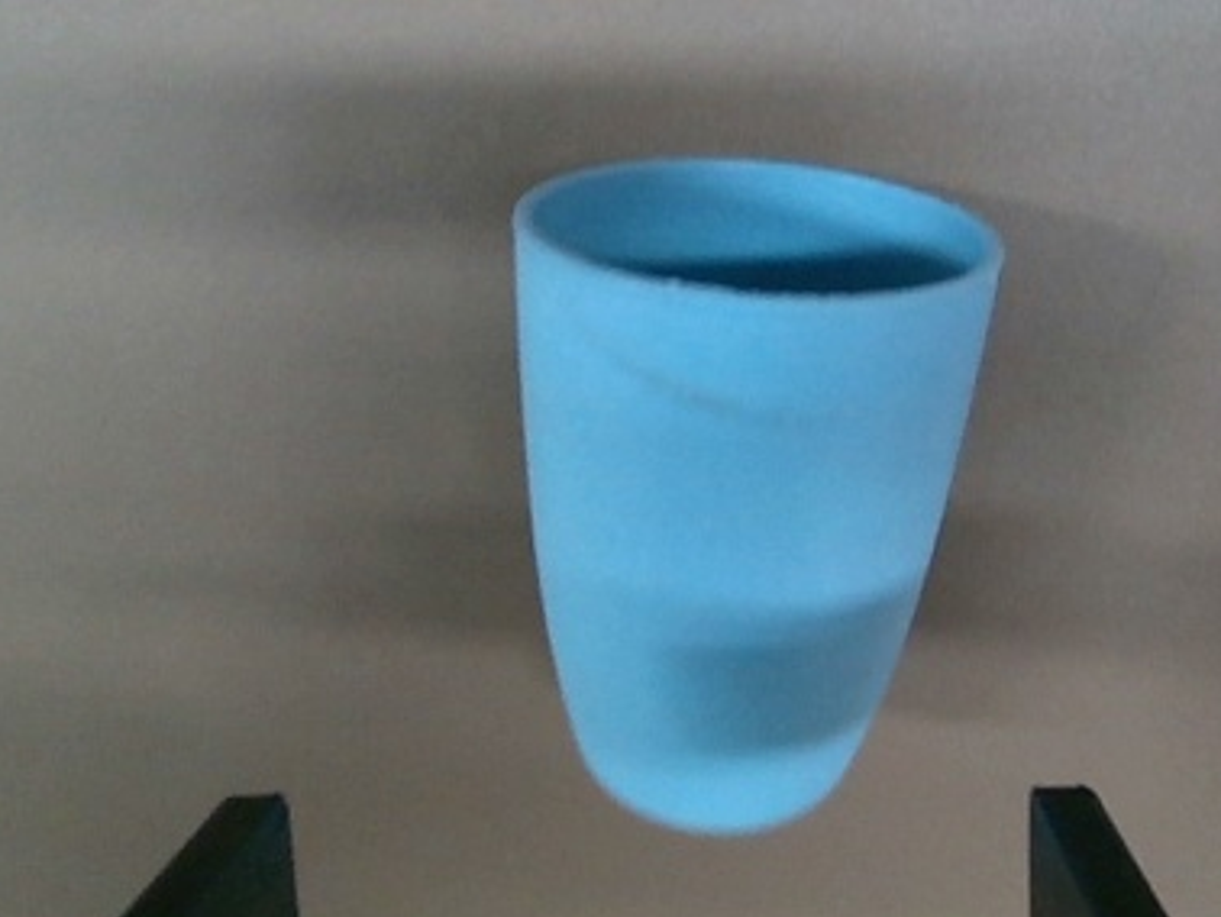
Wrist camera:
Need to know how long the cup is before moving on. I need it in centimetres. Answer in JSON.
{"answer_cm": 12.0}

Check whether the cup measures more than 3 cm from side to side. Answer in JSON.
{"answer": true}

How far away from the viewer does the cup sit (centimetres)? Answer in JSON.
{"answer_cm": 17.8}

